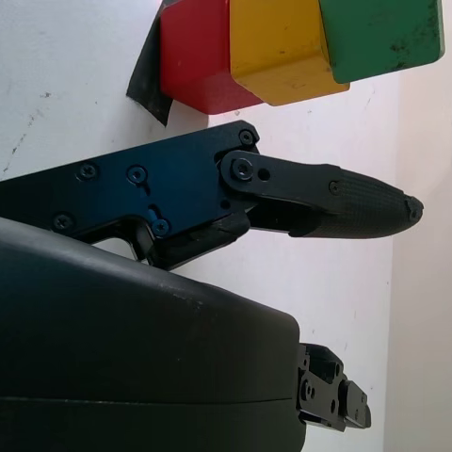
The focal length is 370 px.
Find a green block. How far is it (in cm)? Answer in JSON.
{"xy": [375, 37], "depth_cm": 15.4}
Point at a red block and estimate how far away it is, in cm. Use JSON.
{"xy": [197, 79], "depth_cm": 19.0}
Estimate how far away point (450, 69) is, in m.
0.65
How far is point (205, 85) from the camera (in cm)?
19.5
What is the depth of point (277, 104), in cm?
20.7
